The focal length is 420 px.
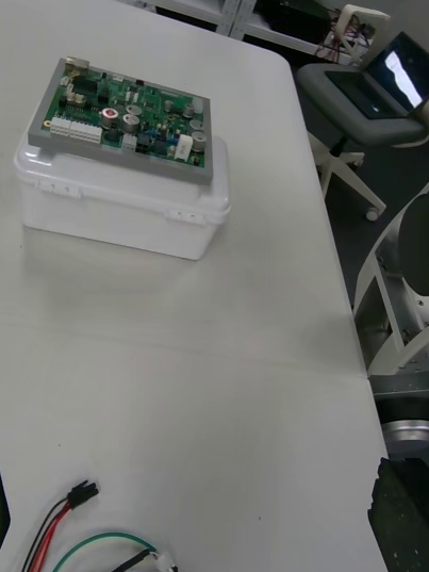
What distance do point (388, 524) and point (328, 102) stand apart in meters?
1.703

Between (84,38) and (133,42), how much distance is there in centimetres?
10.6

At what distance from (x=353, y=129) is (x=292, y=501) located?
1408mm

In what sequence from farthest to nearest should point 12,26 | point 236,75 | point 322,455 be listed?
1. point 236,75
2. point 12,26
3. point 322,455

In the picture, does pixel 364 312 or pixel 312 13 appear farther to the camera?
pixel 312 13

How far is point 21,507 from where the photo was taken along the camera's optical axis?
13.66 inches

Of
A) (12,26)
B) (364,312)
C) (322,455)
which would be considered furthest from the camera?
(12,26)

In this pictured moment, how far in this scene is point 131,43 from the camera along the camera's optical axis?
2.850ft

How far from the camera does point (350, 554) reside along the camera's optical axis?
1.360ft

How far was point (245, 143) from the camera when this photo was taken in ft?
2.585

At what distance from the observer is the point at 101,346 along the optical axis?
455 millimetres

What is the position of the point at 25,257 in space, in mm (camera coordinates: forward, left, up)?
(489, 226, 34)

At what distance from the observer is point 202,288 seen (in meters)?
0.550

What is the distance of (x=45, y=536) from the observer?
1.110ft

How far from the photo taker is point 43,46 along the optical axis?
75.9cm

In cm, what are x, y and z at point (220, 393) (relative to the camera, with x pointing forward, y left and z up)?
(47.1, -0.7, -12.1)

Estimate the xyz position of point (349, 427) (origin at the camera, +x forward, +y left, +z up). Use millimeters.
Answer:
(500, -160, -169)

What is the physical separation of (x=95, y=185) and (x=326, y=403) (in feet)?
1.208

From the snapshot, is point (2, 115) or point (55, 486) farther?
point (2, 115)

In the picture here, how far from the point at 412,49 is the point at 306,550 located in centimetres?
179.3

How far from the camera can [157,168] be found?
1.443 ft

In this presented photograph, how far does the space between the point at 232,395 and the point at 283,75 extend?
85.7 cm

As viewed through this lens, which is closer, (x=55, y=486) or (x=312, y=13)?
(x=55, y=486)
